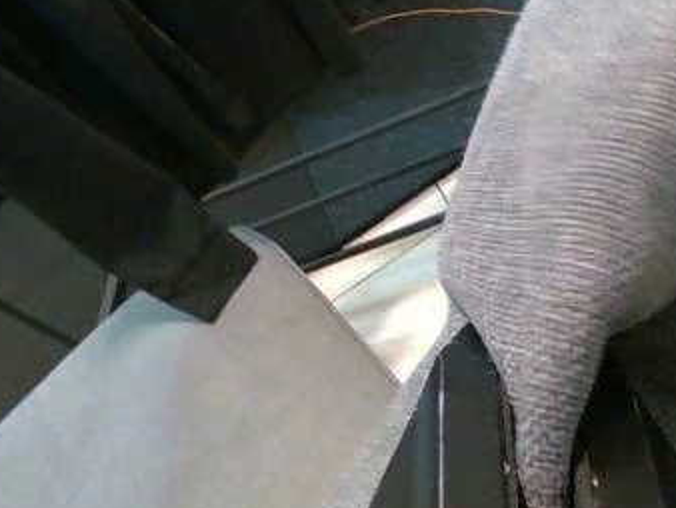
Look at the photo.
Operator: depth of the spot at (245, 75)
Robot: 0.827 m
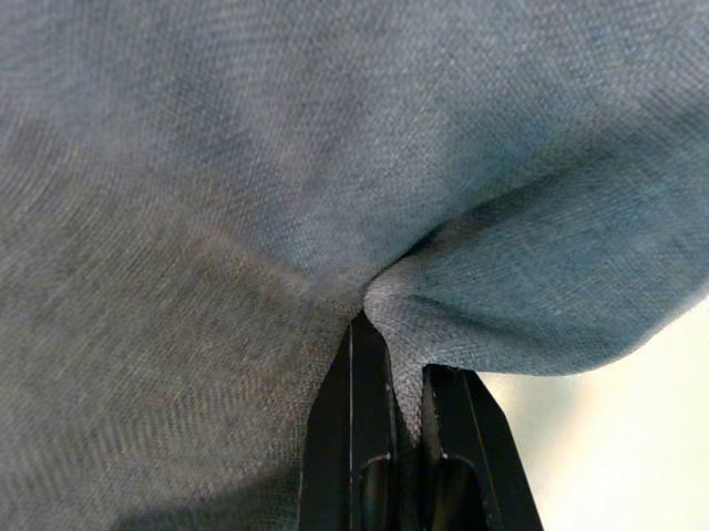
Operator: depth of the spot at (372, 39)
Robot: 0.060 m
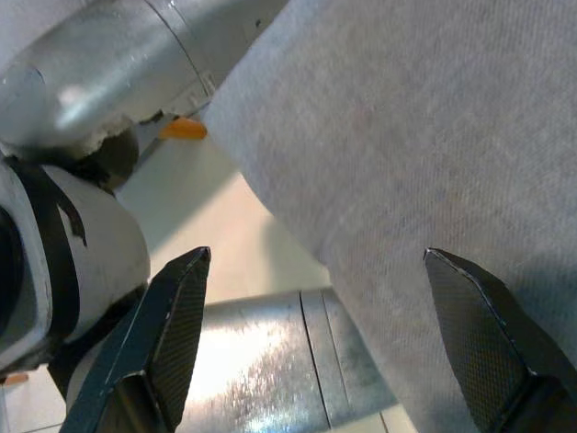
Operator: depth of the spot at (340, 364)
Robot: 0.162 m
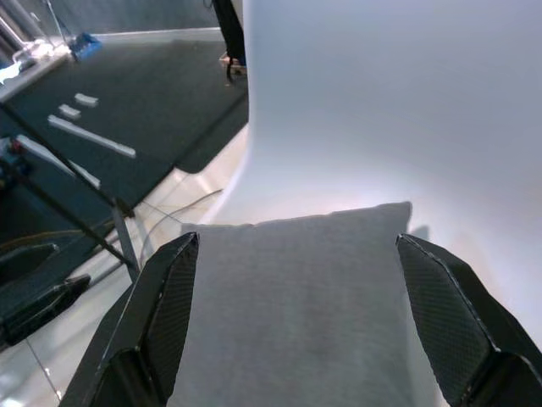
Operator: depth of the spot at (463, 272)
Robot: 0.083 m
